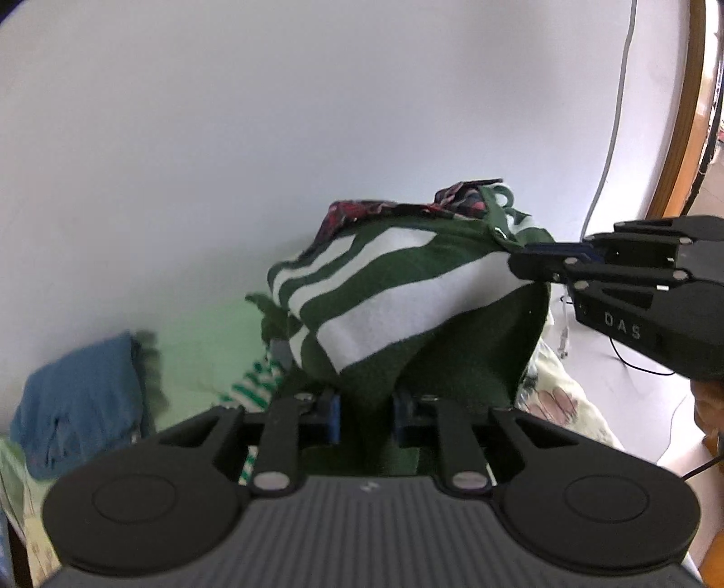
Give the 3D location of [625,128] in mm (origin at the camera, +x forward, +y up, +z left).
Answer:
(601, 449, -652)

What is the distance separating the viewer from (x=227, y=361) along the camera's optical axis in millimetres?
396

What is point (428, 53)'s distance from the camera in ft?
1.143

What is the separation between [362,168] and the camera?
1.402 ft

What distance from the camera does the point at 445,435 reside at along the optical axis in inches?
3.19

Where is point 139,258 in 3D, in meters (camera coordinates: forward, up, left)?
(0.359, 0.056, 0.303)

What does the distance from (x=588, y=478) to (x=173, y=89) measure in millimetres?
425

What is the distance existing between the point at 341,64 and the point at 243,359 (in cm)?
37.9

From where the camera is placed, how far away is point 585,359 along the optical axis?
517mm

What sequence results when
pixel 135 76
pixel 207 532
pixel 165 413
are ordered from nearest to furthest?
1. pixel 207 532
2. pixel 135 76
3. pixel 165 413

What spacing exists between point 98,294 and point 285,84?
1.211 ft

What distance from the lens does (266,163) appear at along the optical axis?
0.369 m

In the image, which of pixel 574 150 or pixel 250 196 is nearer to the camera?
pixel 250 196

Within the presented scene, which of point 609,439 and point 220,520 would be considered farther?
point 609,439

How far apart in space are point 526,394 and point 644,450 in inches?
12.37

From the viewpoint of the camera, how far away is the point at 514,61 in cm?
39.5

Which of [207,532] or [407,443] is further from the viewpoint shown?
[407,443]

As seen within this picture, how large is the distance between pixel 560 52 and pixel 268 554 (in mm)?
697

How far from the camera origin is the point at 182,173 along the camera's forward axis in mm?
327

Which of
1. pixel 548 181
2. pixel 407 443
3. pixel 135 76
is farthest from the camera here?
pixel 548 181

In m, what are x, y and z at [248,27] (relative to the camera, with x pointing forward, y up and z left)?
(0.251, 0.292, 0.133)

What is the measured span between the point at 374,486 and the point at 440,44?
0.480 meters

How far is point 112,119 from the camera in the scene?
243 mm
